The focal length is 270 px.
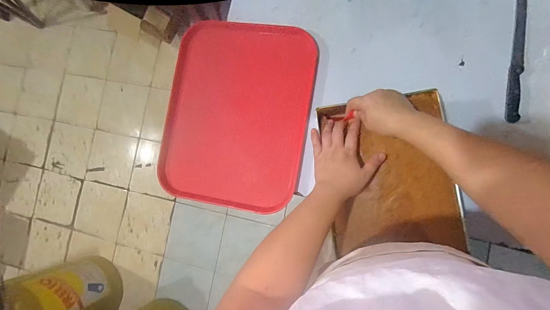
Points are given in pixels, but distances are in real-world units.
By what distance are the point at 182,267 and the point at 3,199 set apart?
4.163 ft

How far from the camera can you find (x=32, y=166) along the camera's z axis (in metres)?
1.674

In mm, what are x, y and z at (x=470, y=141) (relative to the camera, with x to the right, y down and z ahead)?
(268, -18, 363)

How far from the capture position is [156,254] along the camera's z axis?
1503 millimetres

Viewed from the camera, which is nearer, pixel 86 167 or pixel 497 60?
pixel 497 60

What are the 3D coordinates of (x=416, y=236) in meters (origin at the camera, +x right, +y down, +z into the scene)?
(0.274, 0.157, 0.513)

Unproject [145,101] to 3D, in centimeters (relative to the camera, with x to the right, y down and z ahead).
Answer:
(-77.8, -31.9, 159.7)

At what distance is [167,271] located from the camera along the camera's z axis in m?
1.446

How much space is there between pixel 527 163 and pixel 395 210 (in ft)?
0.742

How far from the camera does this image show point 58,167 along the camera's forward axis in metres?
1.667

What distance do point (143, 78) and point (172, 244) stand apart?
976 millimetres

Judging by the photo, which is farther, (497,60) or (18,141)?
(18,141)

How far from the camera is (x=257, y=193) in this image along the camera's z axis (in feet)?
2.107

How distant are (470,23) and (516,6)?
3.53 inches

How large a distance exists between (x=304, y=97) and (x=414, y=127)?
28.4 cm

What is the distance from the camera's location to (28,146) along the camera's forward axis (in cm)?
176.7

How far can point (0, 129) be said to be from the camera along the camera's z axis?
5.769 feet

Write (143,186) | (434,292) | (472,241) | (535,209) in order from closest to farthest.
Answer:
(434,292), (535,209), (472,241), (143,186)

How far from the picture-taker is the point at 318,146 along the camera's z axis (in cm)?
53.7

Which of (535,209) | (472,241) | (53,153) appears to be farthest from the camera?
(53,153)

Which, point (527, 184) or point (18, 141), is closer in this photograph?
point (527, 184)

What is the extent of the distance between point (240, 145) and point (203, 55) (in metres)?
0.245

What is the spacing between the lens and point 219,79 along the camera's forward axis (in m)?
0.682
